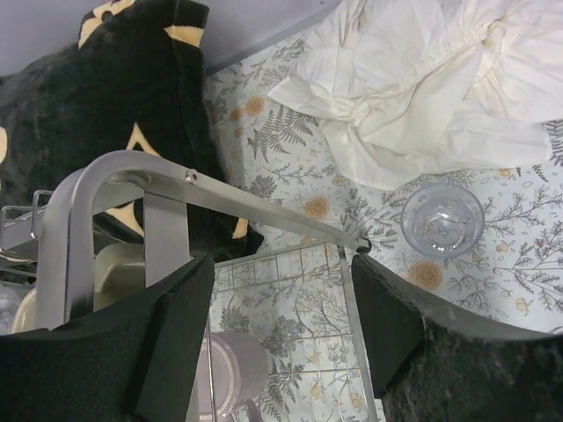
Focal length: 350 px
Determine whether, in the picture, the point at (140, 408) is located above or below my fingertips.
Below
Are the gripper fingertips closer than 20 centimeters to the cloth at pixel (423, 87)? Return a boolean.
False
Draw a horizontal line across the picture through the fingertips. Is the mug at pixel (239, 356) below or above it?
Below
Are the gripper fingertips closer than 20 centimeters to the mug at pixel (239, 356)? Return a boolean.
False
